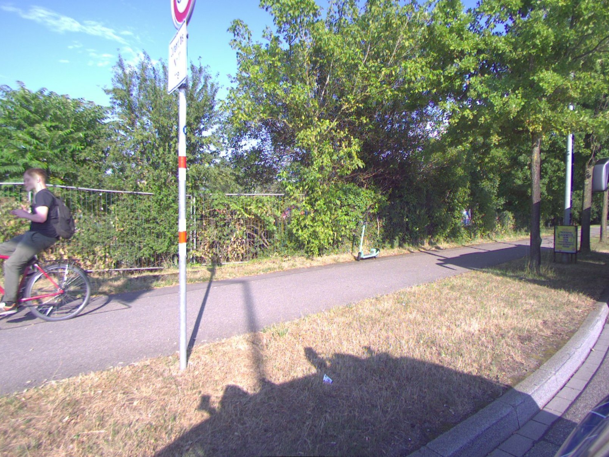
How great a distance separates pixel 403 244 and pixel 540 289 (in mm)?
7349

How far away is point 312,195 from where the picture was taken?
412 inches

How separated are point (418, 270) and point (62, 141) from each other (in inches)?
369

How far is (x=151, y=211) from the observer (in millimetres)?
9154

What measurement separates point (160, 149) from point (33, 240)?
4852 millimetres

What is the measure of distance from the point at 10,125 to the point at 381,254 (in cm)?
1080

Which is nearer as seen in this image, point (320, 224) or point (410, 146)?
point (320, 224)

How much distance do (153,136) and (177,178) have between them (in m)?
1.44

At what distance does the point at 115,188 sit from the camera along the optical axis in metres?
8.73

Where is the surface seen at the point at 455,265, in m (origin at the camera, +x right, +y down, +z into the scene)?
(4.34, 1.01, 10.92)

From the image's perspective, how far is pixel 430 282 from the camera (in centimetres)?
780

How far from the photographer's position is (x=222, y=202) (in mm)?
10652

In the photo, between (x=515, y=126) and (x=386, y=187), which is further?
(x=386, y=187)

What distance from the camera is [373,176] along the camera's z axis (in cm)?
1533

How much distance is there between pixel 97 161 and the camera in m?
8.84

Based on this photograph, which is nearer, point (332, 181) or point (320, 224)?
point (320, 224)

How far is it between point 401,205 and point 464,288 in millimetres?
7911

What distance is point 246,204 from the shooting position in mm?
10546

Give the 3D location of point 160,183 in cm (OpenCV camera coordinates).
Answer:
(-347, -105, 902)

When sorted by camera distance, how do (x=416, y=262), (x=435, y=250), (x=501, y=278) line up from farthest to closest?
1. (x=435, y=250)
2. (x=416, y=262)
3. (x=501, y=278)

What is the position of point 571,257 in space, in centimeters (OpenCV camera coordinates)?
(880, 92, 1261)

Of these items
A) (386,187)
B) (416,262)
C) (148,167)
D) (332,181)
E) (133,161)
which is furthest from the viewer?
(386,187)

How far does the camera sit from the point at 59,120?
9.02m
